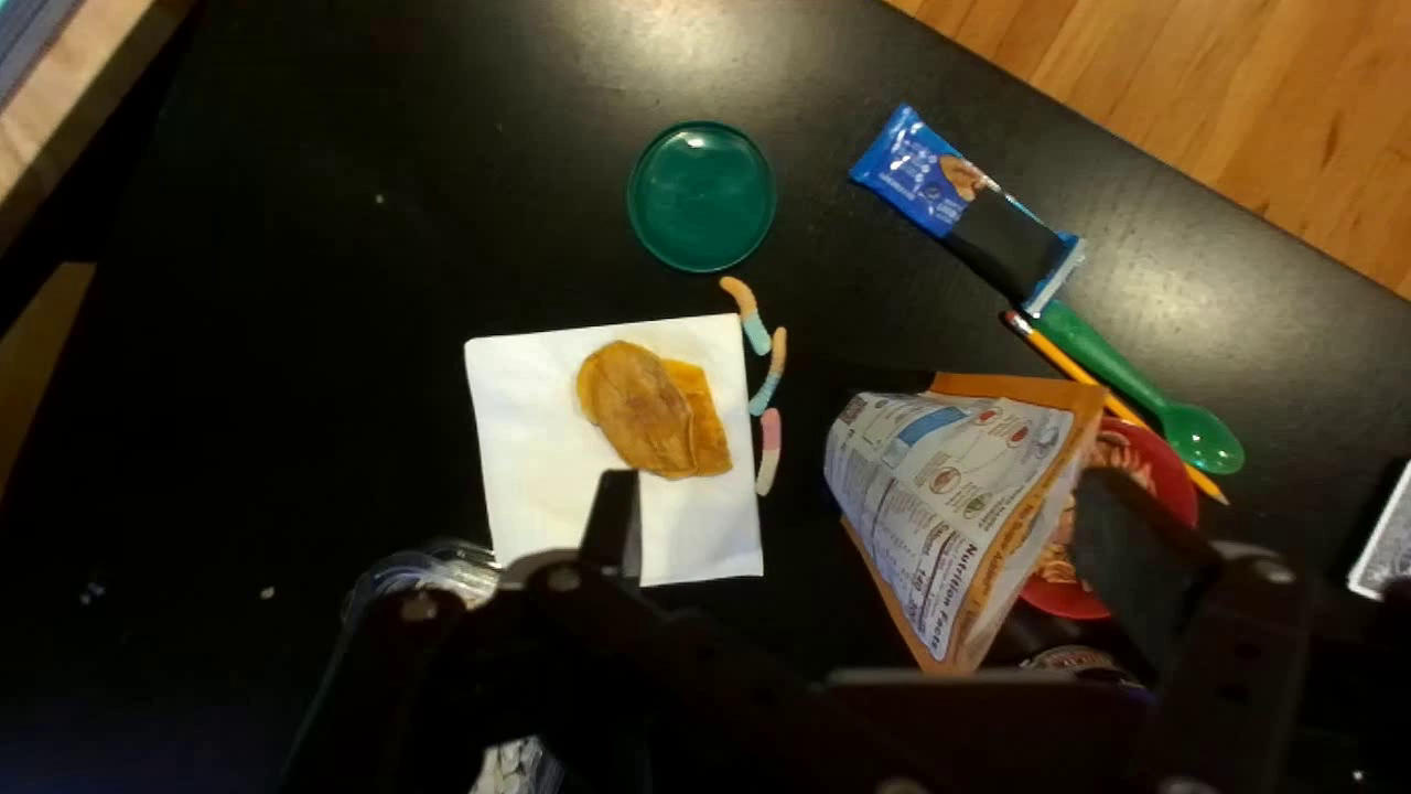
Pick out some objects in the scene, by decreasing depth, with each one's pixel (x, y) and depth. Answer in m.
white paper napkin: [542, 462], 0.503 m
dried mango slice: [709, 442], 0.497 m
dried mango slice: [627, 390], 0.487 m
green plastic spoon: [1201, 439], 0.486 m
green round lid: [701, 197], 0.480 m
clear plastic bag: [464, 569], 0.480 m
blue snack bar wrapper: [914, 169], 0.468 m
orange snack bag: [950, 494], 0.359 m

